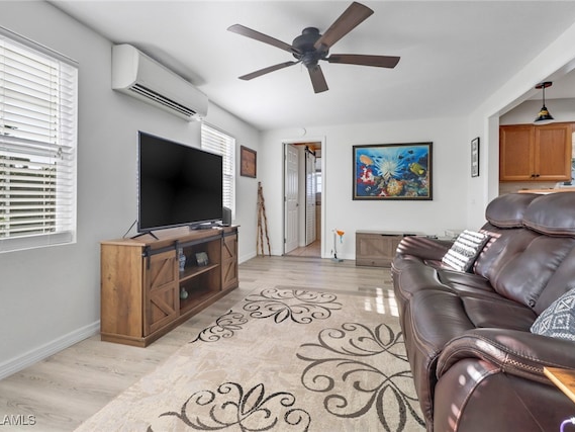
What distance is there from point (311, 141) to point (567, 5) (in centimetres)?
368

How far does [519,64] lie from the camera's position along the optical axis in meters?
2.91

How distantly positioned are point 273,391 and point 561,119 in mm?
5326

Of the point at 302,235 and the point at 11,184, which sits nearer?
the point at 11,184

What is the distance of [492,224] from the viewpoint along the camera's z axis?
7.83ft

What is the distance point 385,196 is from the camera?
506cm

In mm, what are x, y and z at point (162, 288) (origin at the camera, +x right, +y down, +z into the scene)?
(-973, 566, 2269)

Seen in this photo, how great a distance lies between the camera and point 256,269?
4.44 m

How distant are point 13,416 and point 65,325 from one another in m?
0.75

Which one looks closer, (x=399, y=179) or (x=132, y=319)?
(x=132, y=319)

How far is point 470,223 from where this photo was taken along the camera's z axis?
464cm

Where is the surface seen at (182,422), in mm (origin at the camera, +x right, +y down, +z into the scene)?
(-492, 967, 1368)

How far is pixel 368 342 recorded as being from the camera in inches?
84.2

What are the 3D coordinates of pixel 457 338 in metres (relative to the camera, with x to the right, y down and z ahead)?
(0.52, 0.38, 0.90)

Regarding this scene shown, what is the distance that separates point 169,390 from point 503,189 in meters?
5.17

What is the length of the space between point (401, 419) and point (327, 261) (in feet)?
12.1

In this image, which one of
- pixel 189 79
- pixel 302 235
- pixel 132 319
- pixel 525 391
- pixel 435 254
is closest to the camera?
pixel 525 391

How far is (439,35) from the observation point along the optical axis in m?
2.40

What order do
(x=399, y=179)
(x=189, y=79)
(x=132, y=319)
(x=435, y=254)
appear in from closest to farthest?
(x=132, y=319) → (x=435, y=254) → (x=189, y=79) → (x=399, y=179)

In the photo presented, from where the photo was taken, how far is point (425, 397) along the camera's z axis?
3.63 feet

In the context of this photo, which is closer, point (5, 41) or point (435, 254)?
point (5, 41)

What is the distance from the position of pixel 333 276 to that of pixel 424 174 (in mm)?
2421

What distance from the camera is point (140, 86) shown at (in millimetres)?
2509
